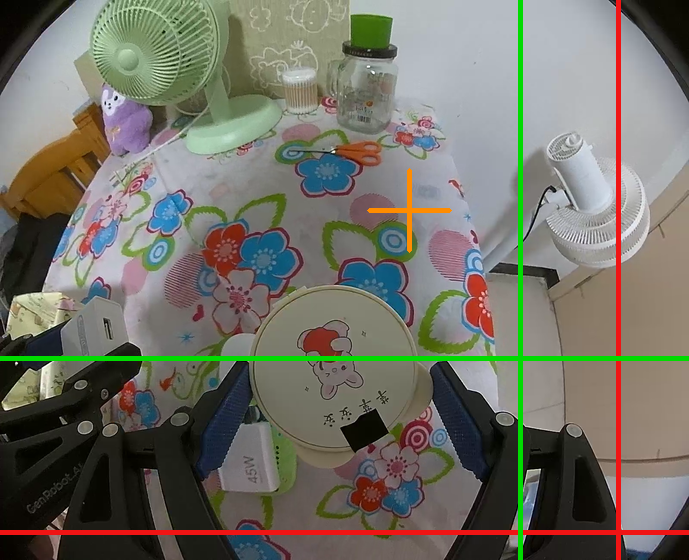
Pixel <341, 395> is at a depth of 107 millimetres.
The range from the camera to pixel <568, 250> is 404 millimetres.
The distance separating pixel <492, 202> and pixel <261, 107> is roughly 645 millimetres.
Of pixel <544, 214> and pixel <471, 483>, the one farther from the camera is pixel <544, 214>.
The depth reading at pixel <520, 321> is 1008 millimetres.
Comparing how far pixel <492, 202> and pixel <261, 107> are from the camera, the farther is pixel <492, 202>.
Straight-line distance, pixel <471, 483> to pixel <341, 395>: 196 millimetres.
